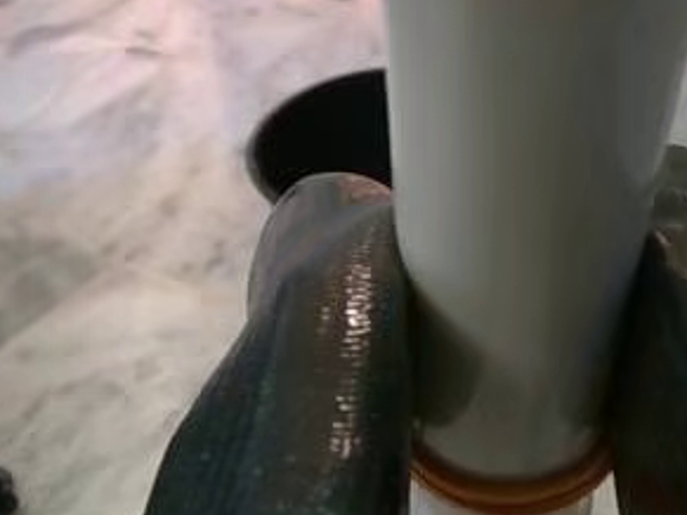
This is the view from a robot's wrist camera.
(1) What's the distance from my viewpoint to the spot at (x=478, y=218)? Tell me briefly.
Solution: I'd say 6.9 cm.
(2) How do the broom handle at (x=513, y=142) and the spot at (x=60, y=398) compare, which is closer to the camera? Tell me briefly.
Solution: Pretty sure it's the broom handle at (x=513, y=142).
(3) Guess how far the spot at (x=539, y=468) is from the lens. Tell me briefly.
Solution: About 8.9 cm.
(4) From the camera's point of view, is the spot at (x=459, y=105) more than 5 cm away?
Solution: Yes
(5) What's the distance to the spot at (x=563, y=334) from the camera position? Tell me briefly.
Solution: 7.7 cm, roughly.
(6) Camera distance of the spot at (x=577, y=166)? Tell me briefly.
Solution: It's about 6.5 cm away.
